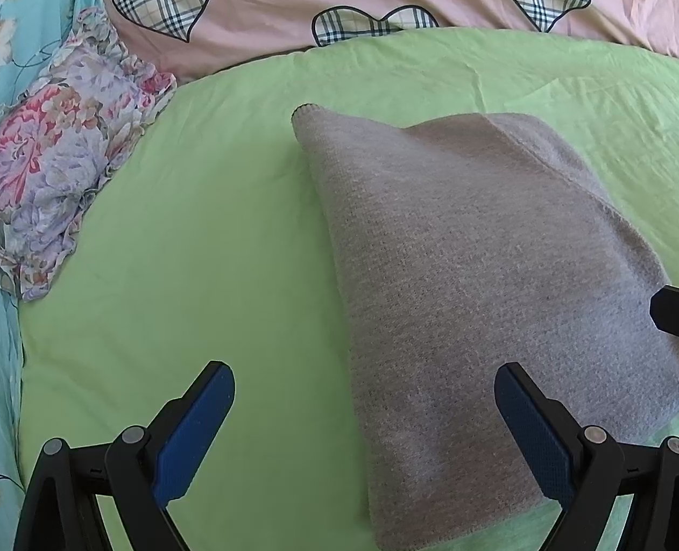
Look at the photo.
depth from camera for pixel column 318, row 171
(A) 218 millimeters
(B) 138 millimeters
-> A
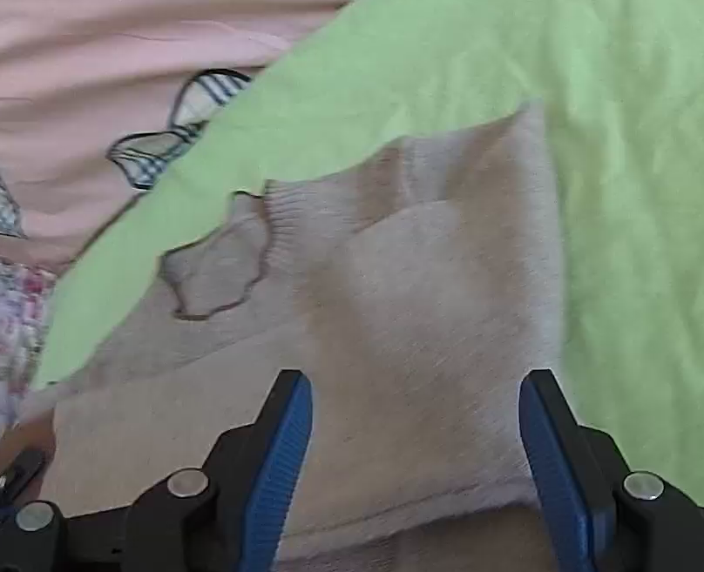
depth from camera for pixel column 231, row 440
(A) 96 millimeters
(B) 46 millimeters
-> A
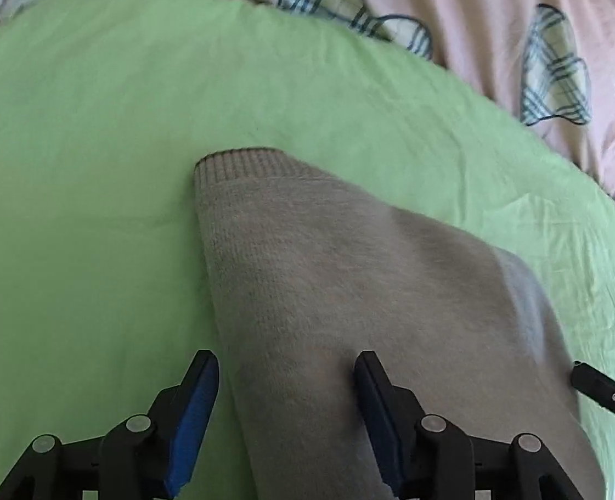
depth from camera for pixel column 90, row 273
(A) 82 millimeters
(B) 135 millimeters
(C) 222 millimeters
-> B
